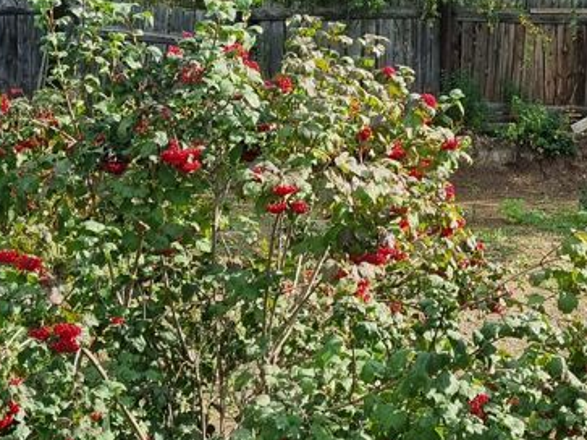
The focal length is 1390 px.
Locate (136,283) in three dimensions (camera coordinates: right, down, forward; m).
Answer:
(-0.45, 0.18, 4.04)

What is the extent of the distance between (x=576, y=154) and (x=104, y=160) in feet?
41.3

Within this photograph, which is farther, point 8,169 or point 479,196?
point 479,196

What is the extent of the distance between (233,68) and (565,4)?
1325 cm

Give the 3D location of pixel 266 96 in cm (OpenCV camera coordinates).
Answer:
(-7, -34, 380)

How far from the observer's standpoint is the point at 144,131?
3713 millimetres

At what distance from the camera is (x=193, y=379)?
13.9ft

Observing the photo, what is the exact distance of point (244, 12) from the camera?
3.88 m

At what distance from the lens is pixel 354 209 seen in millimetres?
3730

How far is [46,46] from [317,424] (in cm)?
128

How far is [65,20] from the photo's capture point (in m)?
3.94

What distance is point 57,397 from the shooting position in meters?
3.72

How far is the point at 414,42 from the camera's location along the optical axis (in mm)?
16342

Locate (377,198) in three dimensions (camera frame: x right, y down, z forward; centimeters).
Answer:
(22, -6, 367)

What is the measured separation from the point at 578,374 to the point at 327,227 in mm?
866

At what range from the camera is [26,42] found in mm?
15818

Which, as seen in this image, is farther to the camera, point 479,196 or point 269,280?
point 479,196

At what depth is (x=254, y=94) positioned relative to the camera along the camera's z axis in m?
3.68

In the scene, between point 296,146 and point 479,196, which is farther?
point 479,196

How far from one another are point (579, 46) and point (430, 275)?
12945 millimetres

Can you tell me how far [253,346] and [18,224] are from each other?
2.54 ft
